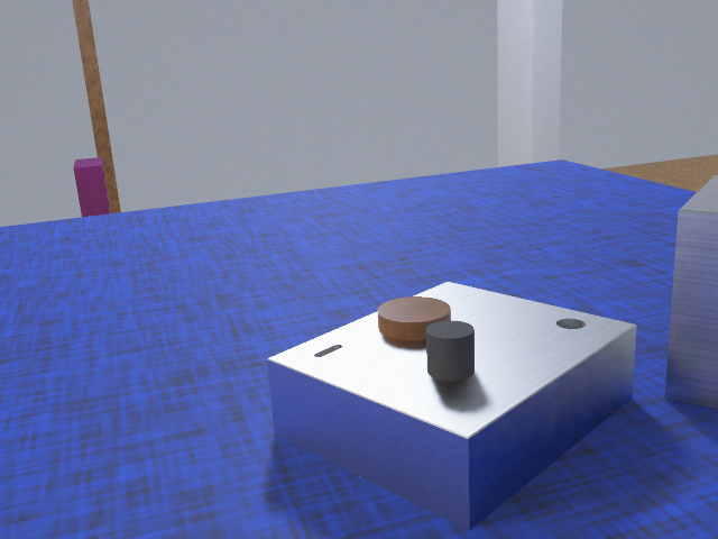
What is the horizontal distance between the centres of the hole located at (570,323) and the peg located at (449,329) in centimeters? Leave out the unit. 7.2
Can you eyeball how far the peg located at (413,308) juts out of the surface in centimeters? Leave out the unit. 0.8
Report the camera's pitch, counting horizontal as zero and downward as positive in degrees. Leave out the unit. 17
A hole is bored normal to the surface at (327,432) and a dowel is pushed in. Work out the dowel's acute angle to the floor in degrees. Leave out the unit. 0
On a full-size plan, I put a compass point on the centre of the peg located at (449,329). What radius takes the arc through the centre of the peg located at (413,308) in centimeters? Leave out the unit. 5.0
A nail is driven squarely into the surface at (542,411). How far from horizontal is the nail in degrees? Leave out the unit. 0
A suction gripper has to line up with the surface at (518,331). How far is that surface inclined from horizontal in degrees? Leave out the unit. 0
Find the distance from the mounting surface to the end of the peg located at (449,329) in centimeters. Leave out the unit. 1.8
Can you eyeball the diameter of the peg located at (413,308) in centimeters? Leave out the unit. 3.3
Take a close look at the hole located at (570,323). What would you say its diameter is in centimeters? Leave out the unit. 1.3
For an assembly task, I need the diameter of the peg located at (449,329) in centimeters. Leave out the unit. 1.9
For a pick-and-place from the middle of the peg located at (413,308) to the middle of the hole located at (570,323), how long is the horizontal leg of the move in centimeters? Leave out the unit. 7.0
